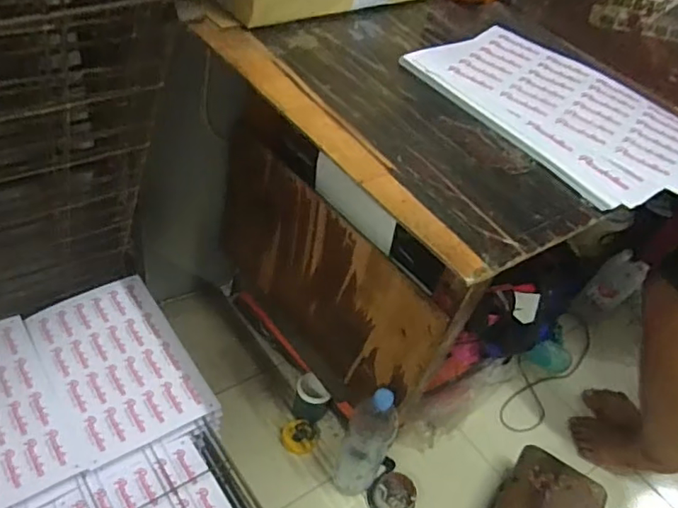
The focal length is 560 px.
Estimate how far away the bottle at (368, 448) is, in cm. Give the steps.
Endpoints: (388, 388), (346, 495)
Real span ≈ 21.9 cm
Span in pixels = √((388 - 346)² + (495 - 388)²) = 115 px
Depth = focal length × real span / span in pixels = 560 × 21.9 / 115 = 106.6 cm
